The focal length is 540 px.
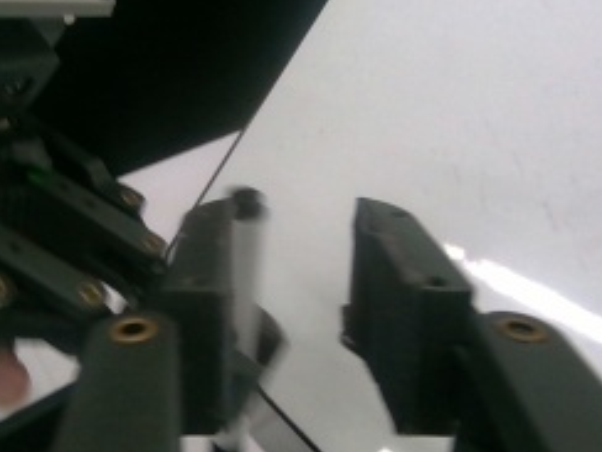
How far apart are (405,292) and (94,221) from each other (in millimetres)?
113

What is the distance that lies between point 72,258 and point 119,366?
11.7cm

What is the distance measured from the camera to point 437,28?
296 mm

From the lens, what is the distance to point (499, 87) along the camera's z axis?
0.261m

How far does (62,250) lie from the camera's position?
164 millimetres

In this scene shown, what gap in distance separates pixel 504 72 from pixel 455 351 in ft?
0.719

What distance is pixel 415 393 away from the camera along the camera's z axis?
7.9 cm

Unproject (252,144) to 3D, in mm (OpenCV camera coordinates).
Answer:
(-32, -52, 343)

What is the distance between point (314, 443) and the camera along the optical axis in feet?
0.806

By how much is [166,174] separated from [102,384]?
50.2 centimetres

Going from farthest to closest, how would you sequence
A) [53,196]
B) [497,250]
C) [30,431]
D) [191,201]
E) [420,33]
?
1. [191,201]
2. [420,33]
3. [497,250]
4. [53,196]
5. [30,431]

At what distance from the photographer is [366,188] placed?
0.281 metres

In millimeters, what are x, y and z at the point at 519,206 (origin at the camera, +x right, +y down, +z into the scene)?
(90, -8, 235)

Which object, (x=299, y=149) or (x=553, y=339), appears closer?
(x=553, y=339)

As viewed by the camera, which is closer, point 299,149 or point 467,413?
point 467,413

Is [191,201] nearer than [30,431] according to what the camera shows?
No

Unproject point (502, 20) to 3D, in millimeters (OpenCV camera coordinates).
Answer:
(99, -102, 275)

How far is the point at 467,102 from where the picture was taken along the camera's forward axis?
0.878 ft

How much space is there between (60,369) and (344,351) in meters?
0.194

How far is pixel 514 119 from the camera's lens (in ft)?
0.823

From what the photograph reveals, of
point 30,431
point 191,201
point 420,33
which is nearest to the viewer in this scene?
point 30,431

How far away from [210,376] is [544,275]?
178 millimetres

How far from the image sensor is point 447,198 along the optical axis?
0.254 meters
